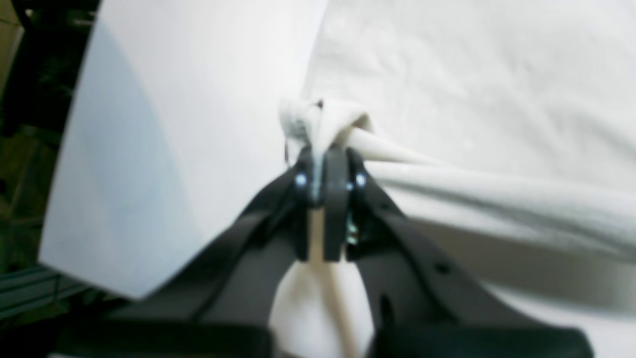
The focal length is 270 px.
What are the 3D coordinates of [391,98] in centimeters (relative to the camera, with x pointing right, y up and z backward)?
(4.3, 5.2, -17.0)

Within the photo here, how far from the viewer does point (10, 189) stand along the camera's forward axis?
1.024m

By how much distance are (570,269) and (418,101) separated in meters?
0.128

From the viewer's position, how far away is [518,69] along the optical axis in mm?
157

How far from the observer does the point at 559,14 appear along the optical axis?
15.2 cm

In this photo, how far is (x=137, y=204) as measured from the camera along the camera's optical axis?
0.197 meters

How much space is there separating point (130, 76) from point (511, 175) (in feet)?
0.895

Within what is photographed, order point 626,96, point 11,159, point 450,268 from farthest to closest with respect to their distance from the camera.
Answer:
point 11,159, point 626,96, point 450,268

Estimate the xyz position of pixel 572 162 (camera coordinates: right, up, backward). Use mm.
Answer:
(142, 11, -152)

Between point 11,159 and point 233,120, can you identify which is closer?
point 233,120

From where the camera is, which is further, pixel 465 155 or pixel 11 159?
pixel 11 159

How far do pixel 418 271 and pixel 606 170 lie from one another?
0.532 ft

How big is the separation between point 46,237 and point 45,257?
15 millimetres

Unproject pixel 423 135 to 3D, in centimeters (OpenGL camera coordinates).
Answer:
(6.2, 2.8, -16.7)

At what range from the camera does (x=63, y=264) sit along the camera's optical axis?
8.09 inches

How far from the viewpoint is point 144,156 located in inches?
7.80

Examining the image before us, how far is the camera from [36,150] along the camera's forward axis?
1.036 meters

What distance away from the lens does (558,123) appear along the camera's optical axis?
15.3 centimetres

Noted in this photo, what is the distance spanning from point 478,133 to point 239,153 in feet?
0.501

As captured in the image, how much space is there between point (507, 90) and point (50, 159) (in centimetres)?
143.5

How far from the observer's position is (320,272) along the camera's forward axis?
172 mm

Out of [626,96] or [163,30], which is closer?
[626,96]

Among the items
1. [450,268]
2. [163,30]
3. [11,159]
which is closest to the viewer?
[450,268]
